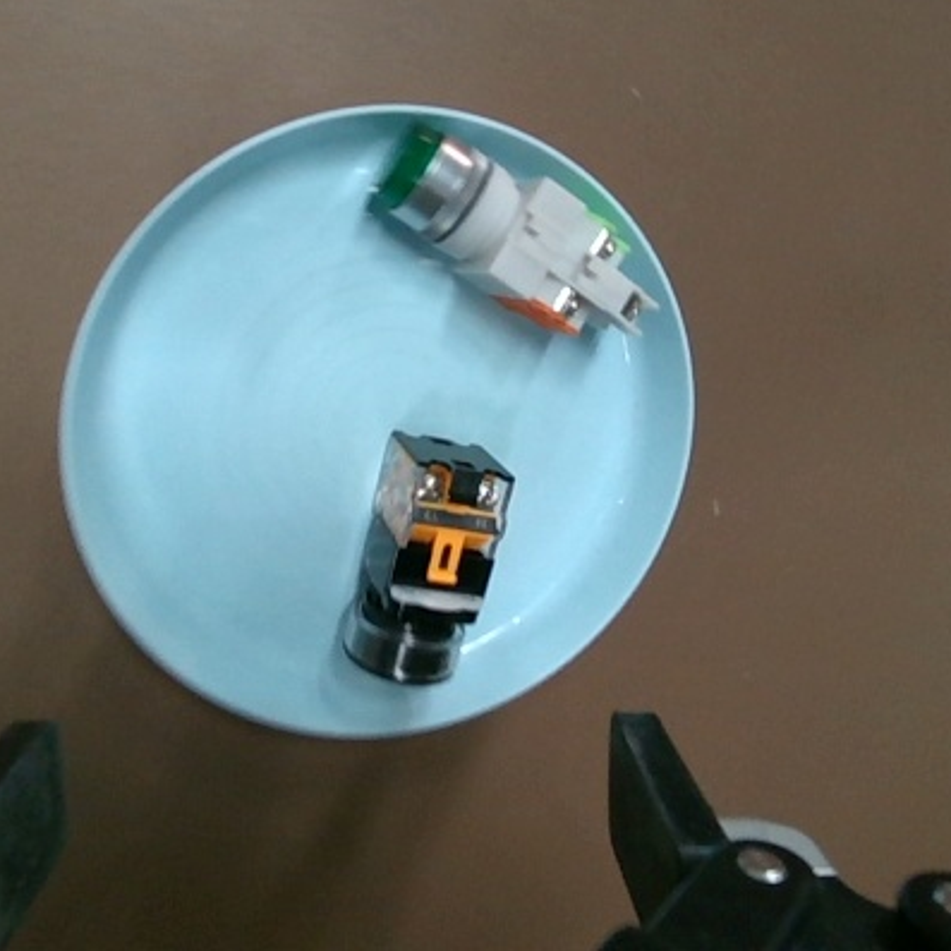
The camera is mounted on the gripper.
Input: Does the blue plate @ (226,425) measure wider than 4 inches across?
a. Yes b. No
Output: a
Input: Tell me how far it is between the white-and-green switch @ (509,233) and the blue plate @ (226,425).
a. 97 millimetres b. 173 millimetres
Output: a
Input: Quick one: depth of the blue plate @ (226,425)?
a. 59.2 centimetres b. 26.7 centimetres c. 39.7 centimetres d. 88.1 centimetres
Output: b
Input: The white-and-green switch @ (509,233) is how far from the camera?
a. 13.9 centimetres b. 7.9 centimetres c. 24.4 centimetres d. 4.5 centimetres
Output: c
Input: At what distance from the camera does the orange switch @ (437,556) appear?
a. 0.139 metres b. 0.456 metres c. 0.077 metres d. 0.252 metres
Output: d
